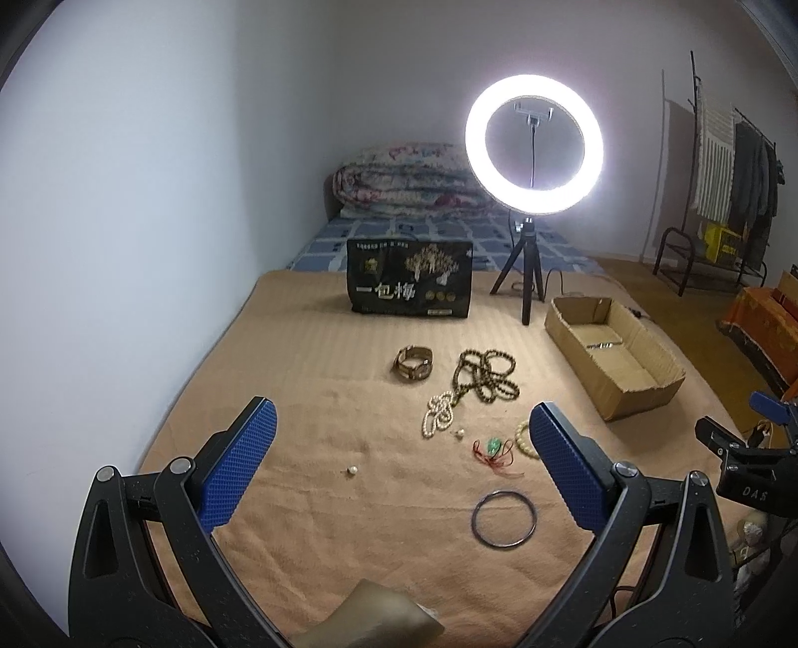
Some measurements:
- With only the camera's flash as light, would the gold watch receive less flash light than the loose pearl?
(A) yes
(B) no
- A
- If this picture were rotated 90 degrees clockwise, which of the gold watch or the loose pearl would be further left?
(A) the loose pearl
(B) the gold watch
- A
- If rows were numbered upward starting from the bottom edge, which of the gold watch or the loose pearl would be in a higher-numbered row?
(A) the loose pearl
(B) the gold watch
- B
